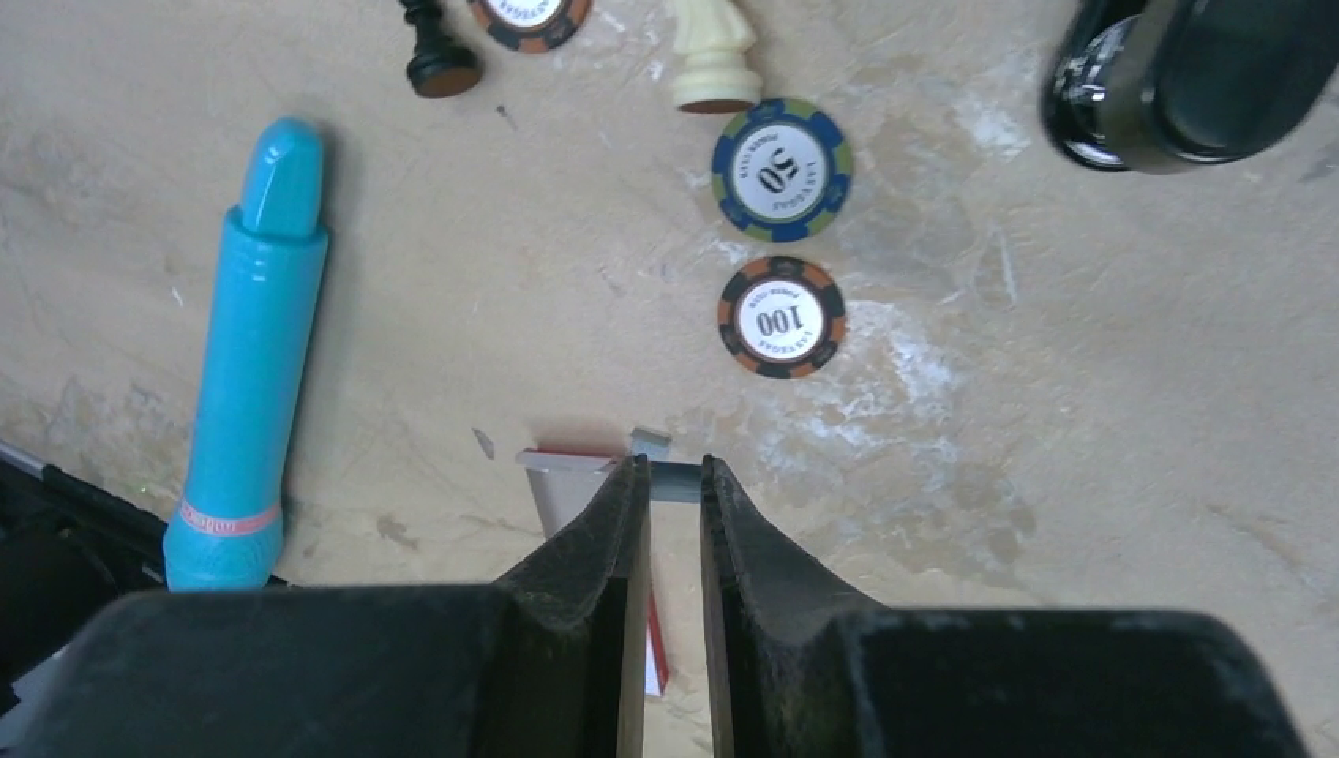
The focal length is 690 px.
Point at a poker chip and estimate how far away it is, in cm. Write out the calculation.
Pixel: (783, 165)
Opposite edges: (782, 100), (782, 242)
Span in pixels = 242 - 100 = 142 px
Real span ≈ 3.9 cm
Distance = focal length × real span / span in pixels = 690 × 3.9 / 142 = 19.0 cm
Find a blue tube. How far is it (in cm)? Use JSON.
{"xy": [225, 528], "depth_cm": 28.5}
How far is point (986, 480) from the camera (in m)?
0.22
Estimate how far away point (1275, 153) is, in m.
0.16
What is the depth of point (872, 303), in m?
0.21
